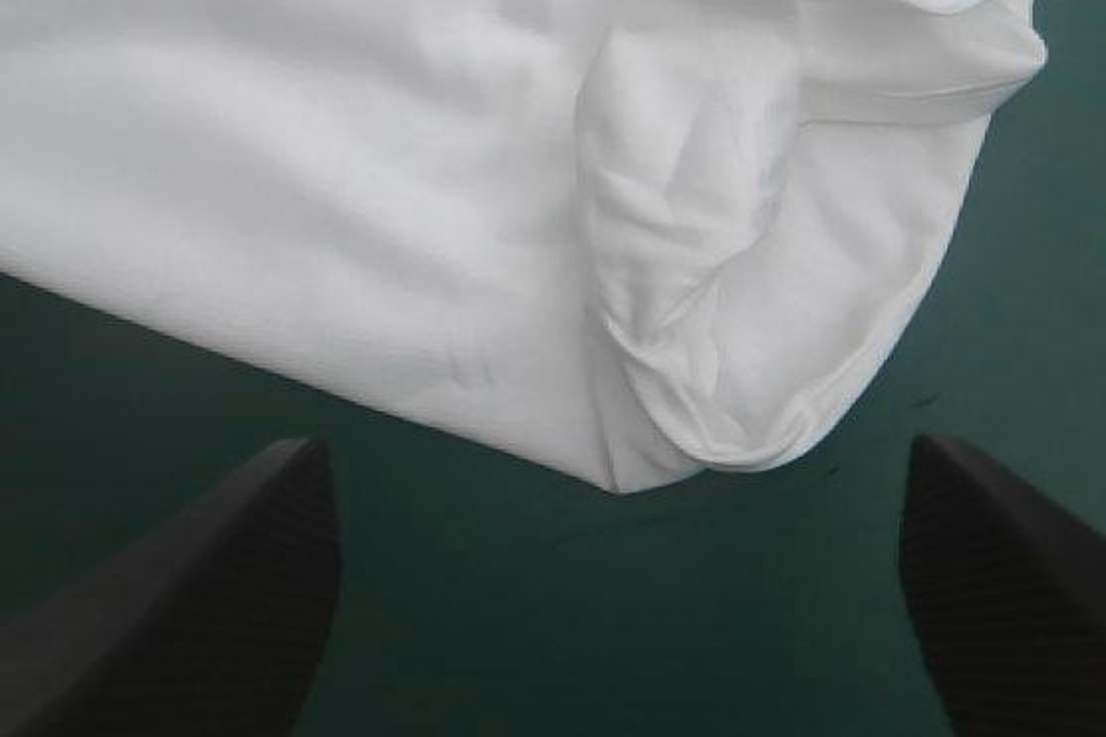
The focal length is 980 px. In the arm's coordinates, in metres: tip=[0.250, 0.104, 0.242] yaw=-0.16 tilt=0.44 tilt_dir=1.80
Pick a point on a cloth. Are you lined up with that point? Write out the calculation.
Cloth: at (549, 138)
Going straight down, the gripper lands at: (700, 392)
Error right in the picture ≈ -0.045 m
Error up in the picture ≈ 0.071 m
Picture right, in the arm's axes = (cos(yaw), sin(yaw)) = (cos(-0.16), sin(-0.16)) = (0.987, -0.159)
Picture up, in the arm's axes = (-sin(yaw), cos(yaw)) = (0.159, 0.987)
Move = error right × picture right + error up × picture up = -0.045 × (0.987, -0.159) + 0.071 × (0.159, 0.987) = (-0.033, 0.077) m
Goal = tip + move = (0.250, 0.104) + (-0.033, 0.077) = (0.217, 0.181) m
Length of the move = √((-0.033)² + 0.077²) = 0.084 m
Lined up (within 0.02 m)? 0.084 ≥ 0.02, so no
